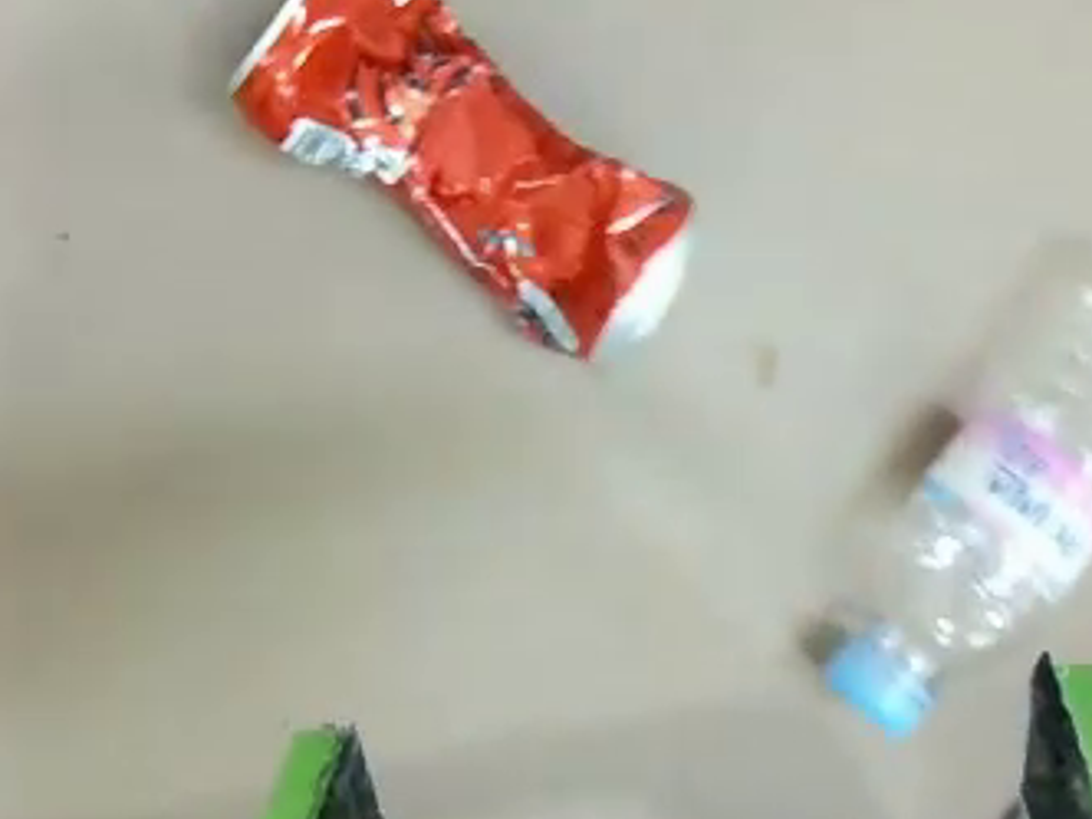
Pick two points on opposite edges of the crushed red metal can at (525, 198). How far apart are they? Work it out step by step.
Actual span: about 12.3 cm
Edges: (280, 14), (669, 306)
Span in the image = sqrt((669 - 280)^2 + (306 - 14)^2) = 486 px
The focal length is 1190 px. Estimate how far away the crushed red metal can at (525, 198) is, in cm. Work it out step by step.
Depth = focal length * actual span / span in the image = 1190 * 12.3 / 486 = 30.1 cm
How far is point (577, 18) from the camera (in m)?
0.34
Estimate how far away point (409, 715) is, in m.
0.35
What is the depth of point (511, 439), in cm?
34.5
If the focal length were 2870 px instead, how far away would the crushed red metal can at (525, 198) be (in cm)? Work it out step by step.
Depth = focal length * actual span / span in the image = 2870 * 12.3 / 486 = 72.6 cm
